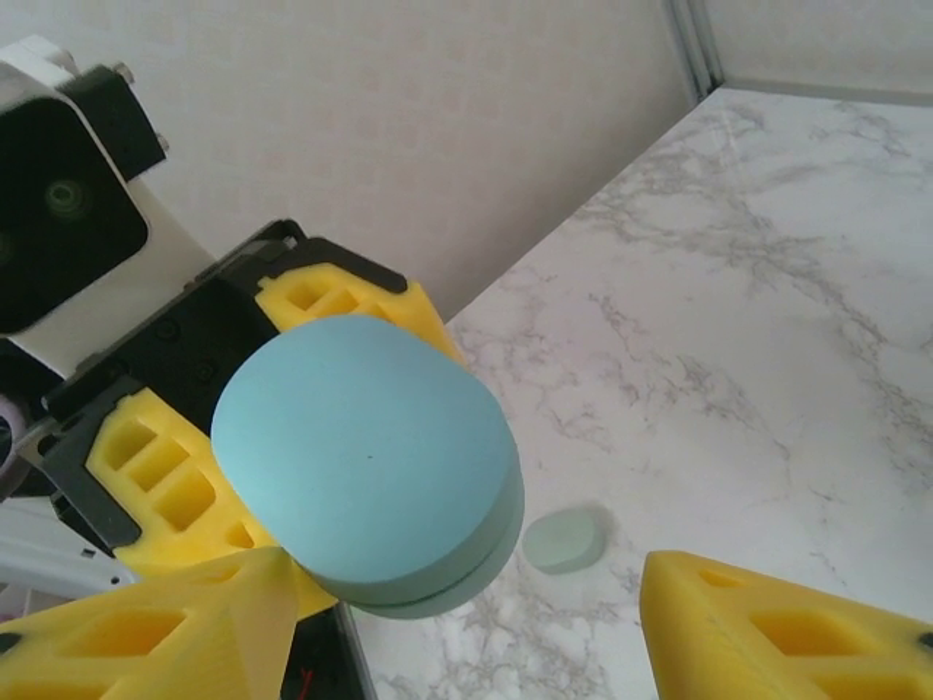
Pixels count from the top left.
<question>How far is it from the fingertips to the case at [366, 460]?
1: 0.013 m
2: 0.026 m</question>
<answer>2</answer>
